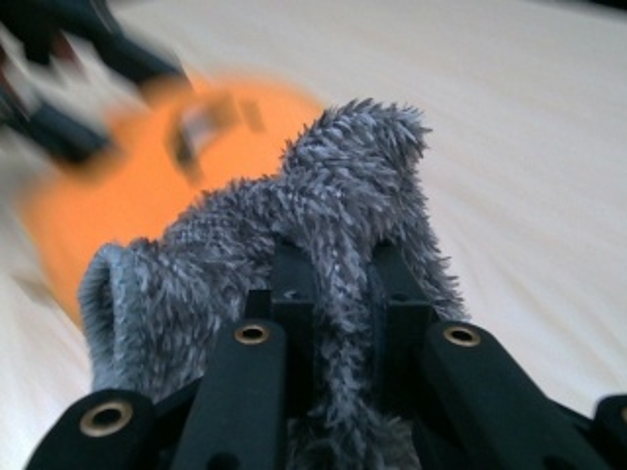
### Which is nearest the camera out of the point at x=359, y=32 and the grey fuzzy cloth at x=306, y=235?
When the point at x=359, y=32 and the grey fuzzy cloth at x=306, y=235 are compared by distance to the camera, the closer is the grey fuzzy cloth at x=306, y=235.

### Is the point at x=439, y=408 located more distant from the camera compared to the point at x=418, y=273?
nope

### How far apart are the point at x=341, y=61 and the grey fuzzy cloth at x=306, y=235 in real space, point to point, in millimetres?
A straight line from the point at x=341, y=61 to the grey fuzzy cloth at x=306, y=235 would be 279 mm long.

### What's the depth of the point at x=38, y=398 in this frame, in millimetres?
Measured from the camera, the point at x=38, y=398 is 158 mm away.

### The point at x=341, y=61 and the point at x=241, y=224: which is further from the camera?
Out of the point at x=341, y=61 and the point at x=241, y=224, the one further from the camera is the point at x=341, y=61.

